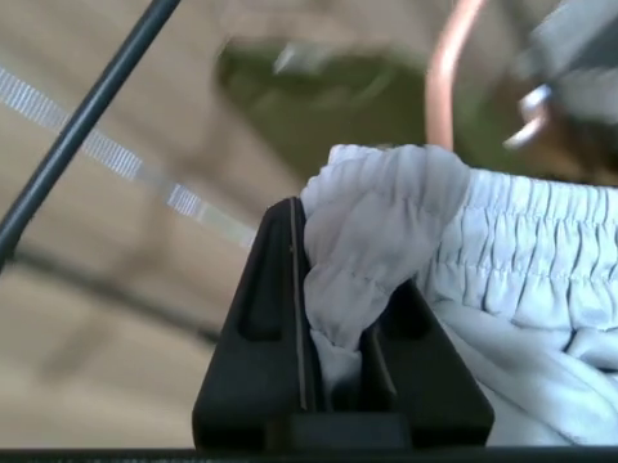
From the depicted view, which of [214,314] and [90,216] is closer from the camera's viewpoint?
[90,216]

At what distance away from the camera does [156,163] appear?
0.641 m

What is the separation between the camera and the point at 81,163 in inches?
22.78

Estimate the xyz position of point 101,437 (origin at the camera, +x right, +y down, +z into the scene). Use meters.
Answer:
(-0.397, 0.395, 0.770)

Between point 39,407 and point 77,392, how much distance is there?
61mm

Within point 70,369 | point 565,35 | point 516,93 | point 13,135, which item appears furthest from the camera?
point 516,93

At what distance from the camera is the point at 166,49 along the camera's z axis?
0.607 metres

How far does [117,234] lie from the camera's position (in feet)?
2.130

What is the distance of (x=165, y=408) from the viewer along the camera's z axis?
827 mm

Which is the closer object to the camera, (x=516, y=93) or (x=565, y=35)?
(x=565, y=35)

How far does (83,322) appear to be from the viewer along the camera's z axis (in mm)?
658

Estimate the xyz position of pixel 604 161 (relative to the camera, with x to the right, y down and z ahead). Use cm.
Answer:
(72.1, -17.2, 105.2)

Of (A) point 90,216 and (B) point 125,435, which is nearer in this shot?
(A) point 90,216

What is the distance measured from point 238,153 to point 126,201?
0.208 m

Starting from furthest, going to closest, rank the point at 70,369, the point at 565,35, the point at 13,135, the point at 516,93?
1. the point at 516,93
2. the point at 565,35
3. the point at 70,369
4. the point at 13,135

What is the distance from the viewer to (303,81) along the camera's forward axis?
44.3 cm

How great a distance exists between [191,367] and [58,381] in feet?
0.783

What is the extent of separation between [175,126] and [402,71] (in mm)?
397

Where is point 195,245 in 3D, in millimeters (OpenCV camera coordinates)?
(-201, 24, 732)

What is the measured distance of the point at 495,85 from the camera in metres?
1.109

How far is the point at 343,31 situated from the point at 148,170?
44.9 centimetres

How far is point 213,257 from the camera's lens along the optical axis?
2.499ft

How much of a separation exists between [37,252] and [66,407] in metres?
0.298
